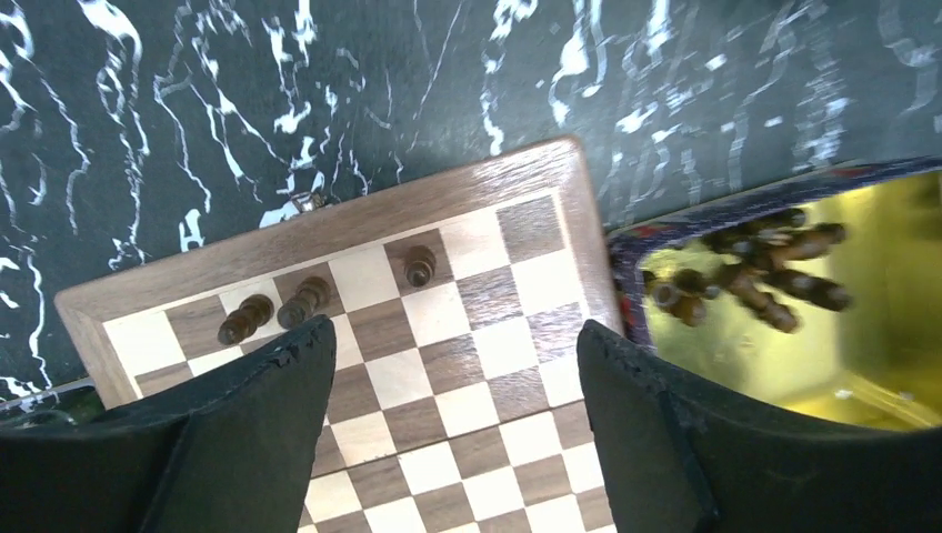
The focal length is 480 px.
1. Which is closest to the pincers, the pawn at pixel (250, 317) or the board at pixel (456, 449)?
pawn
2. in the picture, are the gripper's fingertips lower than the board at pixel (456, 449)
no
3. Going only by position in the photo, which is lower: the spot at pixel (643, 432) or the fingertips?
the spot at pixel (643, 432)
